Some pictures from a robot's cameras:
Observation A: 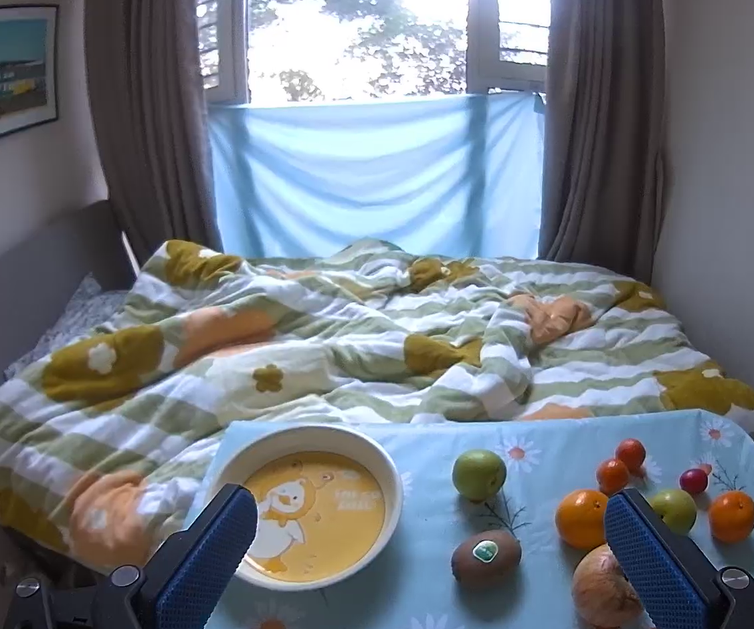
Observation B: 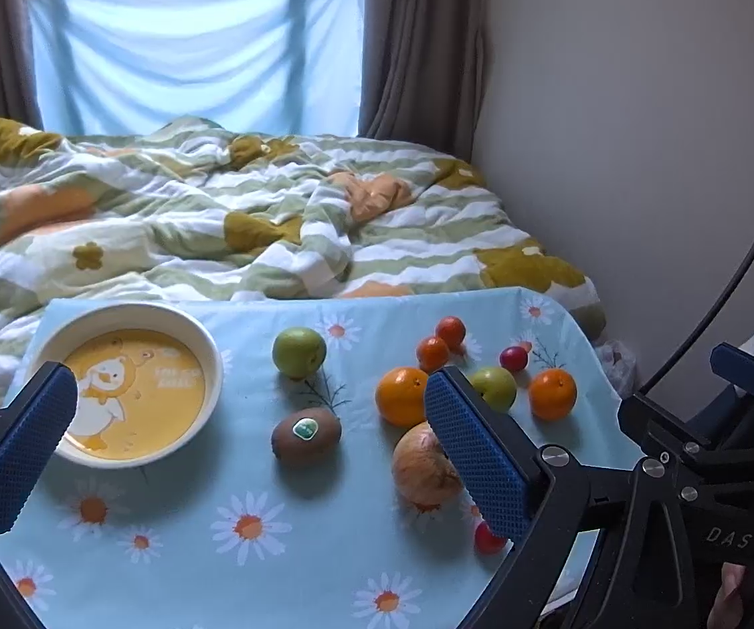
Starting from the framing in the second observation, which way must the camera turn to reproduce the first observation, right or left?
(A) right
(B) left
B
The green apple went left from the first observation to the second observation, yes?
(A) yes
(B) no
A
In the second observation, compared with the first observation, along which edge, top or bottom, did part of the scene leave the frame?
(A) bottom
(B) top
B
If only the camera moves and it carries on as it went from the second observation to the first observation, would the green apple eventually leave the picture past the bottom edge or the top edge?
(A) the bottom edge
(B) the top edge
A
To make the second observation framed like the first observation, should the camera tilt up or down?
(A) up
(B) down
A
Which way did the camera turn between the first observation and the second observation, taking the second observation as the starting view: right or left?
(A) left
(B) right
A
